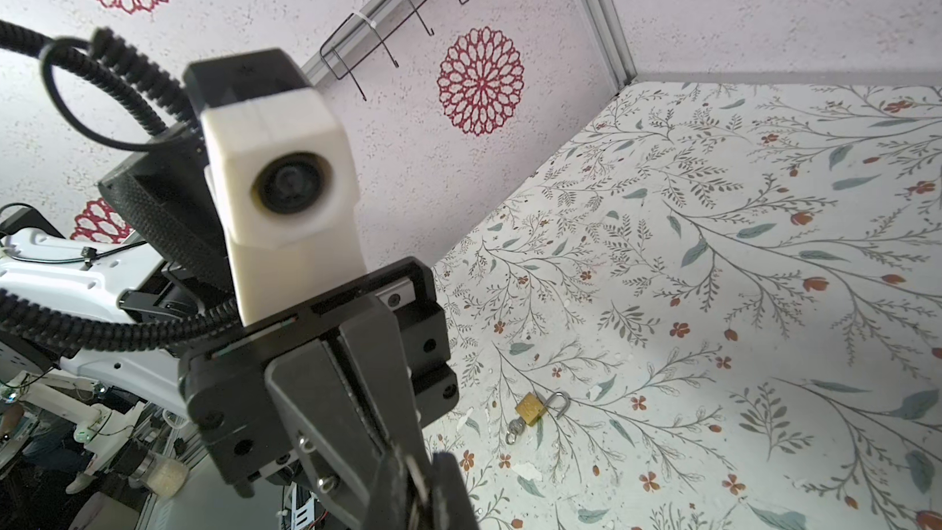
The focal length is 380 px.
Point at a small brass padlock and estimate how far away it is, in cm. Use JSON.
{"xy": [529, 409], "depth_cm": 40.4}
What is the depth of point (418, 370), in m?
0.174
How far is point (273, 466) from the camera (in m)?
0.153
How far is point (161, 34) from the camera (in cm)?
55.2
